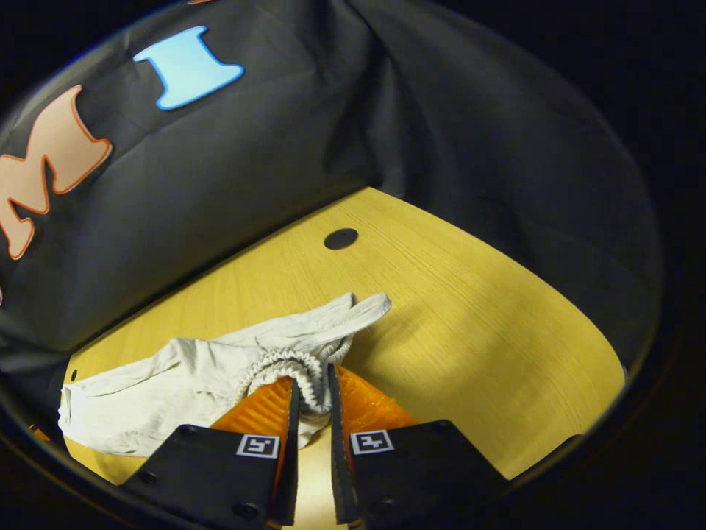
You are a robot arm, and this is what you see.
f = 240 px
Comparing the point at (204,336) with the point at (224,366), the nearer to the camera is the point at (224,366).
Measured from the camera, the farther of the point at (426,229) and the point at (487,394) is the point at (426,229).
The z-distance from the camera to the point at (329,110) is 327 mm.
